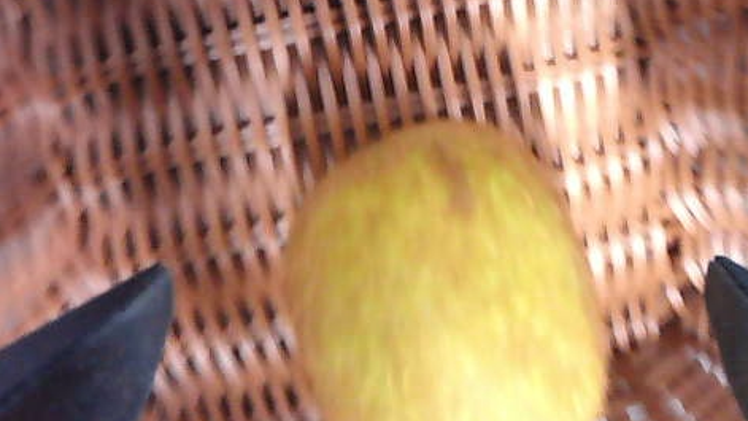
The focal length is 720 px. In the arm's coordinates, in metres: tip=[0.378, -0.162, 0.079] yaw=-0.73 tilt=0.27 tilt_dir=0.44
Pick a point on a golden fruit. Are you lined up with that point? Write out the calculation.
Golden fruit: at (447, 305)
Going straight down, the gripper lands at: (448, 280)
Error right in the image: about -0.002 m
Error up in the image: about -0.003 m
Image right, in the arm's axes = (cos(yaw), sin(yaw)) = (cos(-0.73), sin(-0.73)) = (0.745, -0.667)
Image up, in the arm's axes = (-sin(yaw), cos(yaw)) = (0.667, 0.745)
Move = error right * image right + error up * image up = -0.002 * (0.745, -0.667) + (-0.003) * (0.667, 0.745) = (-0.003, -0.001) m
New position = tip + move = (0.378, -0.162) + (-0.003, -0.001) = (0.375, -0.163) m
Distance to move = sqrt((-0.003)^2 + (-0.001)^2) = 0.003 m
Lined up (within 0.02 m)? 0.003 < 0.02, so yes
